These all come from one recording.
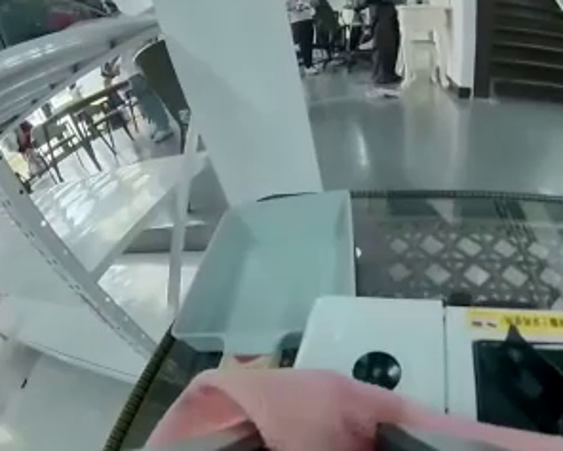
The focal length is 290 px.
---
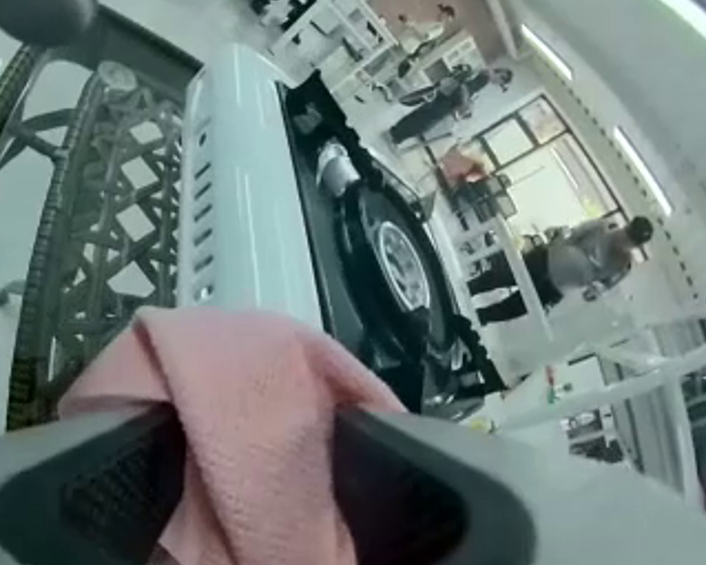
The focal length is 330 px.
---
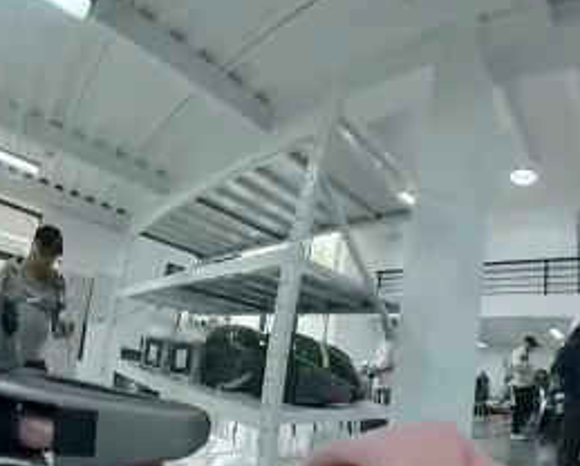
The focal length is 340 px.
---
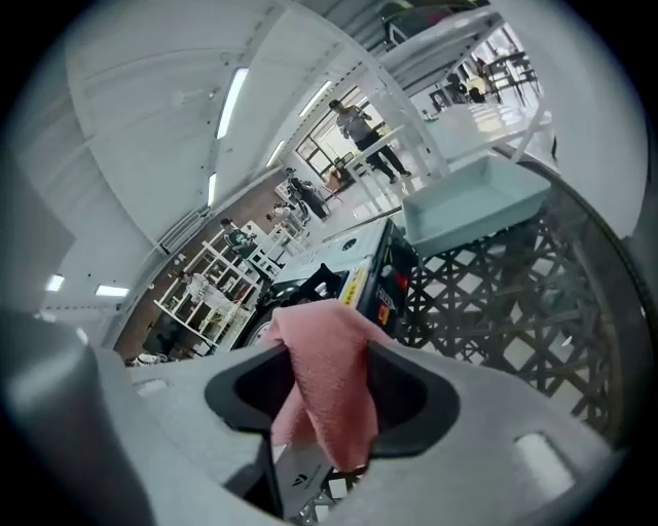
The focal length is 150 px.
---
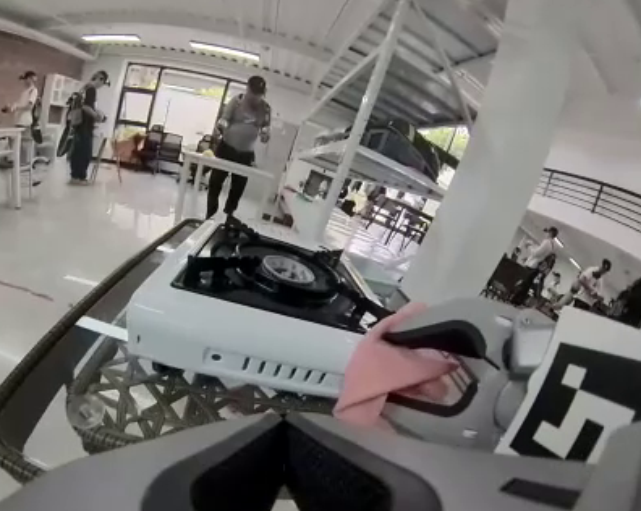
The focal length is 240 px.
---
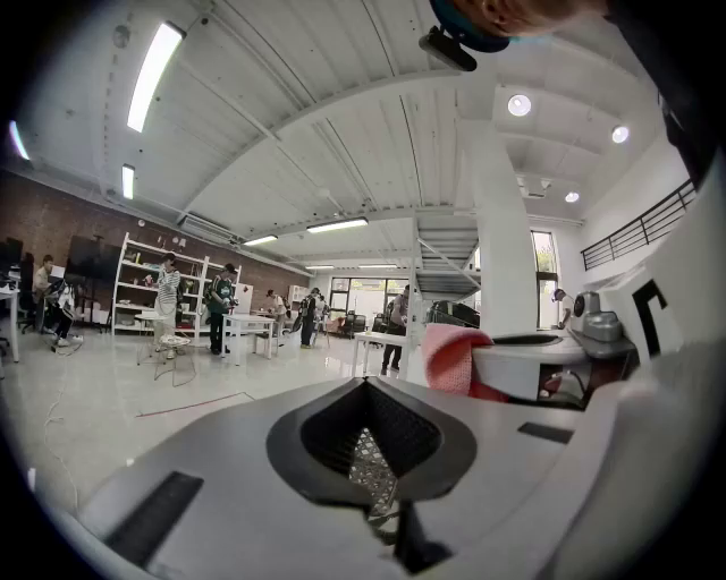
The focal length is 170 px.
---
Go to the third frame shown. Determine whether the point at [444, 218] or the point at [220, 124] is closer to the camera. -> point at [444, 218]
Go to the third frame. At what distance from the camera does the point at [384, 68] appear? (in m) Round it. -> 1.89
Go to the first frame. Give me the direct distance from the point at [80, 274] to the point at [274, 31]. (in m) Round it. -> 0.68
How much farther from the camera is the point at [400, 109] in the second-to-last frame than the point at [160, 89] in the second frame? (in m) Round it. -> 1.16
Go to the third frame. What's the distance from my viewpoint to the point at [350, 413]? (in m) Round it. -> 0.98
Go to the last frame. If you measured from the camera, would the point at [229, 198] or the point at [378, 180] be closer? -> point at [378, 180]
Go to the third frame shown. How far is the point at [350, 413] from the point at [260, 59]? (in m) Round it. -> 2.20
